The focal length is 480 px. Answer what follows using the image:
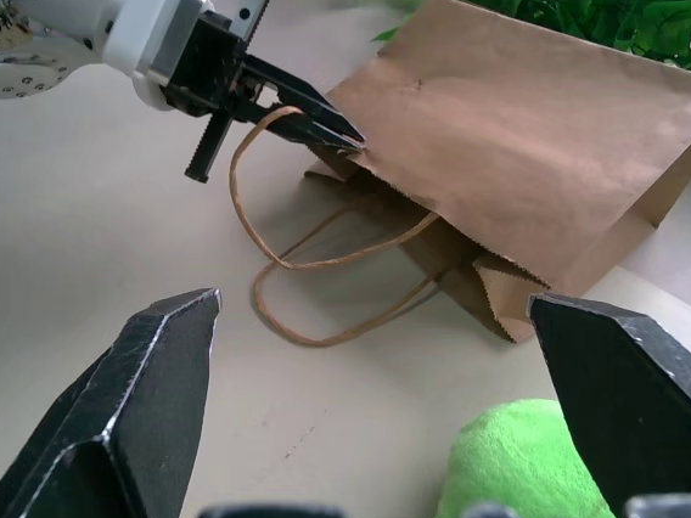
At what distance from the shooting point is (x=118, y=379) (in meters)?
0.065

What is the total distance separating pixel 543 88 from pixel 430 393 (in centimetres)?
18.5

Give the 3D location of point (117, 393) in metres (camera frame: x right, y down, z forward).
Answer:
(-0.030, 0.018, 0.063)

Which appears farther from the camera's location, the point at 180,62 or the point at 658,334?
the point at 180,62

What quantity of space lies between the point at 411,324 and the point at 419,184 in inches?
3.10

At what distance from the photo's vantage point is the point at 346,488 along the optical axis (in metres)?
0.210

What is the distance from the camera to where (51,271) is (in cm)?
30.6

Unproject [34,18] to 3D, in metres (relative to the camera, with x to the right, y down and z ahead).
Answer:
(-0.167, -0.129, 0.251)

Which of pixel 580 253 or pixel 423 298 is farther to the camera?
pixel 423 298

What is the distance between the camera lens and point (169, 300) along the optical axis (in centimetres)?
9.1

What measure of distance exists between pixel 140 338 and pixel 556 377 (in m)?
0.077

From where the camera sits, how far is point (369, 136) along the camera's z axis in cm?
30.6

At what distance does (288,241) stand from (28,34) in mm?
187

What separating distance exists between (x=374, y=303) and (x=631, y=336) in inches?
8.20

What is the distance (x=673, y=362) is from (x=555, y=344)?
0.093 feet

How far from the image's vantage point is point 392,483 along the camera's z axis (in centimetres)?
21.0

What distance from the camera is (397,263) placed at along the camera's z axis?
298mm

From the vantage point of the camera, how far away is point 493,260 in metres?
0.247

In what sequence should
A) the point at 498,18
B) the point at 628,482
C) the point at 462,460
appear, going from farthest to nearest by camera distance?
1. the point at 498,18
2. the point at 462,460
3. the point at 628,482

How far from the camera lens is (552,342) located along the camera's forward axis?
9.7cm

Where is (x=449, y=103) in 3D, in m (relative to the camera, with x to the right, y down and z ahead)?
(0.065, -0.096, 0.297)

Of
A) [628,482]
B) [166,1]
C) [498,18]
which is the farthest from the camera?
[498,18]

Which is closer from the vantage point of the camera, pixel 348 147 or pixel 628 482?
pixel 628 482
